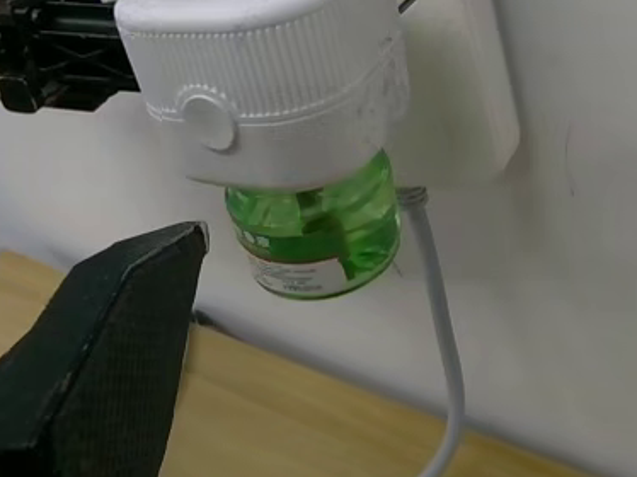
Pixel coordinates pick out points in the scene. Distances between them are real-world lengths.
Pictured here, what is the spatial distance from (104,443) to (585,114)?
0.179m

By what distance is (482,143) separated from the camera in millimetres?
200

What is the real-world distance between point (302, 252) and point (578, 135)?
105 millimetres

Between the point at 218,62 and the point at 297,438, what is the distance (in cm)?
32.0

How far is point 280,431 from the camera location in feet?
1.376

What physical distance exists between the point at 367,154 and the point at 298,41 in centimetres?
3.2

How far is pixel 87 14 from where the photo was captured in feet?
0.654

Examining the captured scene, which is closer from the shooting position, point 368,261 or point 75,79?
point 368,261

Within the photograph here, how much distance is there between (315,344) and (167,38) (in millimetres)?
330

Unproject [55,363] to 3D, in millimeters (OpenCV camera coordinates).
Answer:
(-25, 12, 68)

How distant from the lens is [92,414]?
7.0 centimetres

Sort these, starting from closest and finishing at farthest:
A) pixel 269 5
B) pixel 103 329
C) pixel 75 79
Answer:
1. pixel 103 329
2. pixel 269 5
3. pixel 75 79

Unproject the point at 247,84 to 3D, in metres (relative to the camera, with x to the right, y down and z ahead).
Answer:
(-0.014, -0.030, 0.129)

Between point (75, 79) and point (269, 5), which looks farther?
point (75, 79)

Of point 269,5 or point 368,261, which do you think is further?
point 368,261

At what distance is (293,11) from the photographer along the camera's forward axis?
0.405 feet

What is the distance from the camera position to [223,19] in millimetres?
124

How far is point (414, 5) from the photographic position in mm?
178

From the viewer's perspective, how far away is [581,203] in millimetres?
224

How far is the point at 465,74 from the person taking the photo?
0.610 feet

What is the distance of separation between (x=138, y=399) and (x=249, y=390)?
0.382 meters

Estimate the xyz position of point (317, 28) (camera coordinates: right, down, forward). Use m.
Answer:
(0.000, -0.041, 0.127)

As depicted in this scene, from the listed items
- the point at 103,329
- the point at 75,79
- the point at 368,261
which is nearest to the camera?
the point at 103,329
